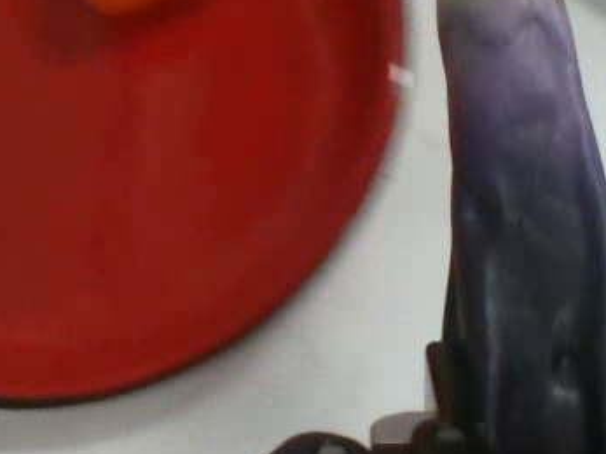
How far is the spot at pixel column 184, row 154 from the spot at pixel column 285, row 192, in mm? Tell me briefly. Just about 42 mm.
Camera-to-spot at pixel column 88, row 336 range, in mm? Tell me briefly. 380 mm from the camera.
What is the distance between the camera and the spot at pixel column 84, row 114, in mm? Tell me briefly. Looks like 405 mm.
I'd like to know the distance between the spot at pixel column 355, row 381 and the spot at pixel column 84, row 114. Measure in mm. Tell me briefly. About 144 mm.
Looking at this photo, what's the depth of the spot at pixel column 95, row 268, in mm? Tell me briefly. Somewhere near 390 mm.
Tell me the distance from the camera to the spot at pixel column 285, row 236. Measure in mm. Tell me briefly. About 383 mm from the camera.
